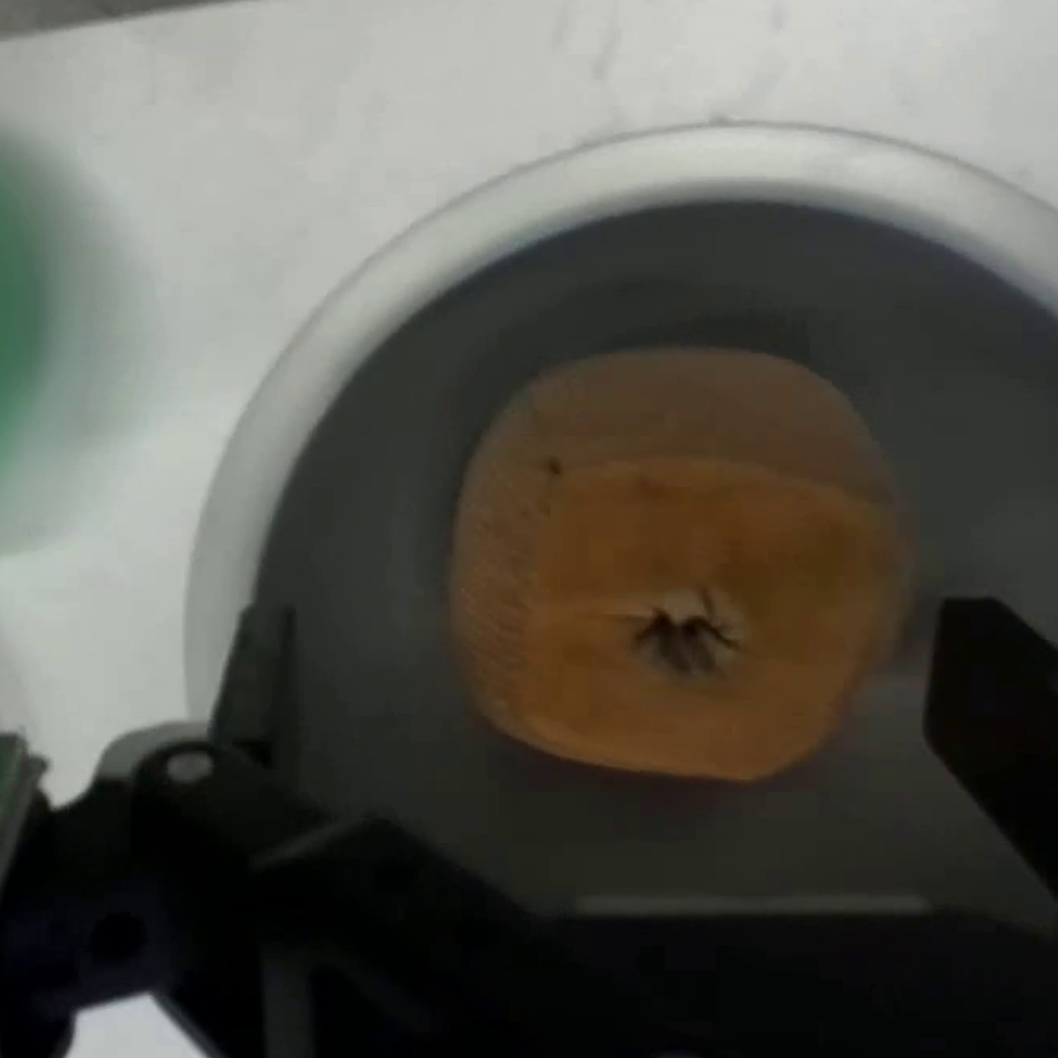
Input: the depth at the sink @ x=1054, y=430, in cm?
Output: About 16.9 cm from the camera.
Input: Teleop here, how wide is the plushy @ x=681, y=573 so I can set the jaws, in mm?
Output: Probably around 68 mm.
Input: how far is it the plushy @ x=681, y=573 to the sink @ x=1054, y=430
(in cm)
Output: I get 5.8 cm.
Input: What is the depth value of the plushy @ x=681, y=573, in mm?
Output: Estimated at 170 mm.
